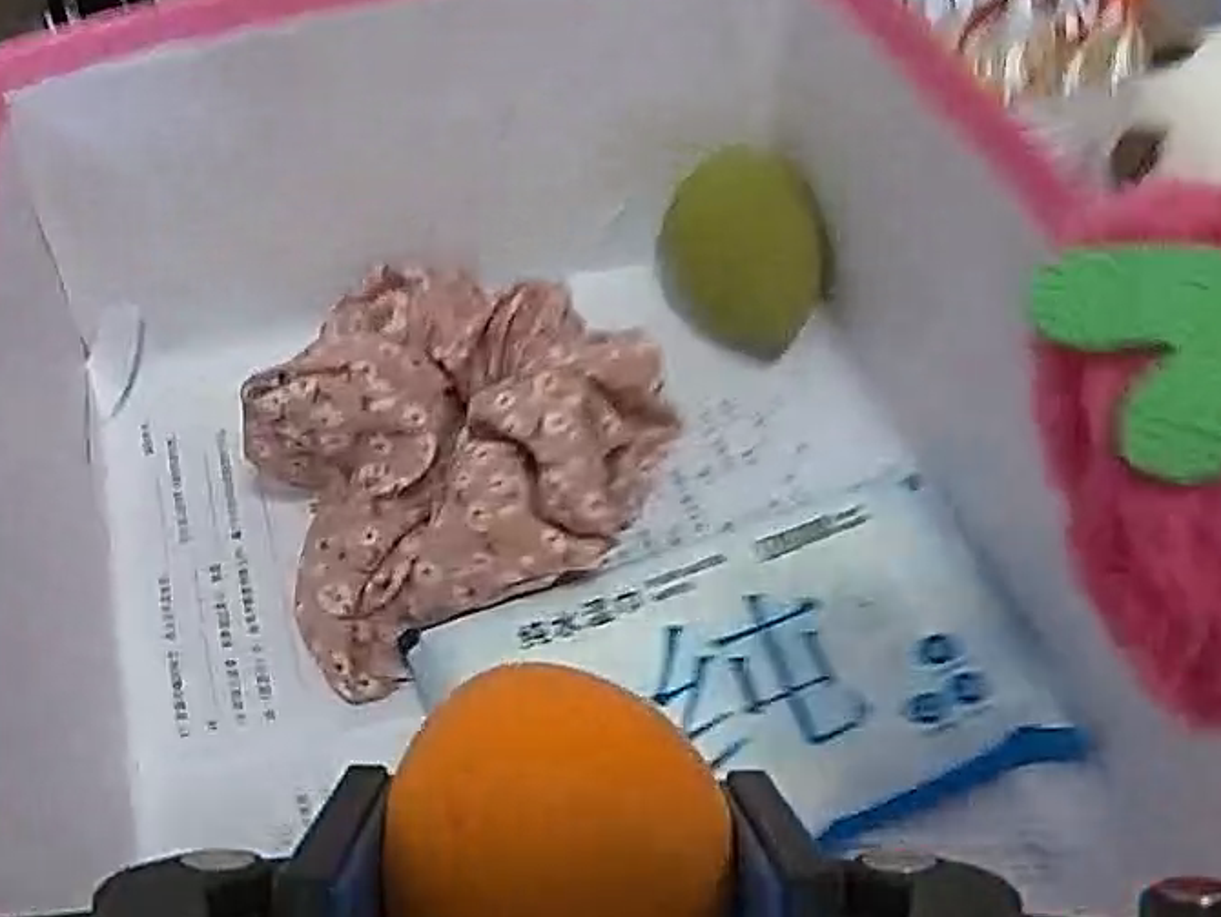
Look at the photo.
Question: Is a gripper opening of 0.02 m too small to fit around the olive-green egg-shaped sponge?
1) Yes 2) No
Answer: 1)

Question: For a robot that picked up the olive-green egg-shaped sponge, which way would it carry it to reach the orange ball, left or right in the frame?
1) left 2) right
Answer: 1)

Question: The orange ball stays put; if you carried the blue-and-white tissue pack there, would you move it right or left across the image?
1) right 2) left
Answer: 2)

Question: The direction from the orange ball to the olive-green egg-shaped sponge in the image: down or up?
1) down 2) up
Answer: 2)

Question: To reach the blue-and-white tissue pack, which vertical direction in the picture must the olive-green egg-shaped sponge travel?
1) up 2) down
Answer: 2)

